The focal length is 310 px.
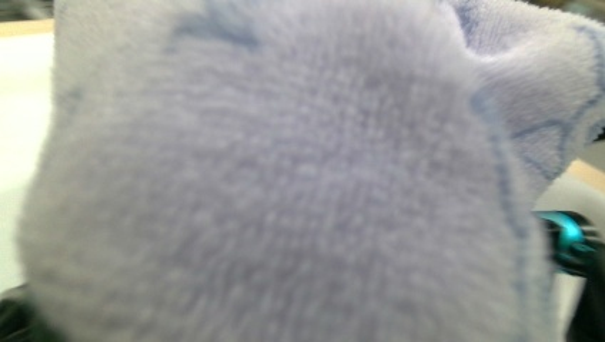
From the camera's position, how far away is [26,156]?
0.540ft

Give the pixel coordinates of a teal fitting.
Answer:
(571, 237)

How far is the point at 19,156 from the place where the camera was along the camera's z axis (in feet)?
0.537

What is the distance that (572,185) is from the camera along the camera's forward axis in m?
0.296

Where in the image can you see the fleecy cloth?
(286,177)

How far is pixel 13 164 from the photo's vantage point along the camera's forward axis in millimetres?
160

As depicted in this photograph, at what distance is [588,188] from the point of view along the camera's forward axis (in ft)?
0.981

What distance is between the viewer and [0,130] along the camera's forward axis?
0.173m

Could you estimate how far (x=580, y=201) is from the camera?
27.8cm
